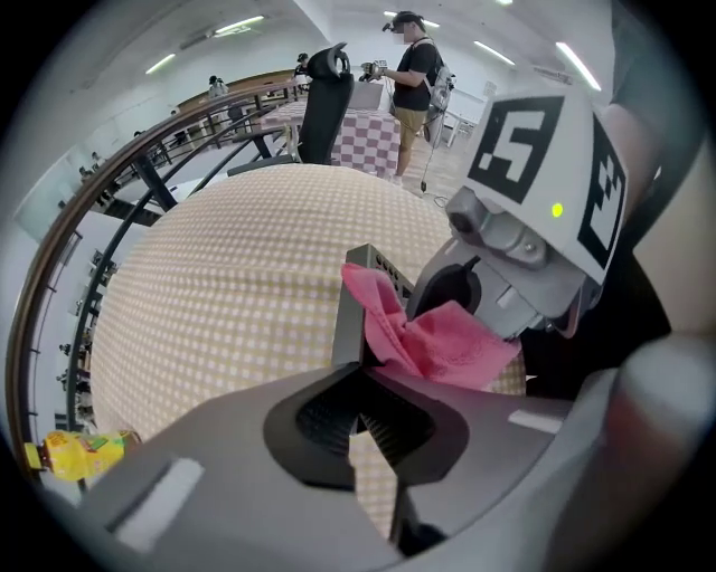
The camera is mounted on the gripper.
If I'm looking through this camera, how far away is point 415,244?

About 31.1 centimeters.

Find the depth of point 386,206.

Point 386,206 sits about 35.9 centimeters away.

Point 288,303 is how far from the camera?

22.9 centimeters.

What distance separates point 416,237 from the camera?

It's about 32.1 centimeters away.

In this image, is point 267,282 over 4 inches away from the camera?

Yep.

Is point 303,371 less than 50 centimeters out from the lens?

Yep.

